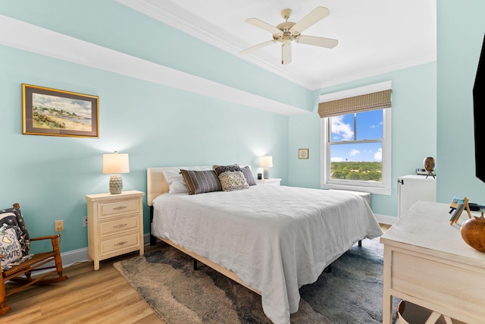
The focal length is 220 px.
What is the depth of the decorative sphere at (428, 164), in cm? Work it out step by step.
Endpoints: (429, 156), (429, 172)
Actual size ~ 19.9 cm
Apparent size = 172 - 156 = 16 px
Depth = focal length * actual size / apparent size = 220 * 19.9 / 16 = 273.6 cm
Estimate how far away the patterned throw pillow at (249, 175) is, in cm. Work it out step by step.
Endpoints: (243, 166), (253, 185)
Actual size ~ 35.9 cm
Apparent size = sqrt((253 - 243)**2 + (185 - 166)**2) = 21 px
Depth = focal length * actual size / apparent size = 220 * 35.9 / 21 = 376.1 cm
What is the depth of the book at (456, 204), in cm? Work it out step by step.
Endpoints: (449, 211), (463, 199)
Actual size ~ 11.0 cm
Apparent size = sqrt((463 - 449)**2 + (211 - 199)**2) = 18 px
Depth = focal length * actual size / apparent size = 220 * 11.0 / 18 = 134.4 cm
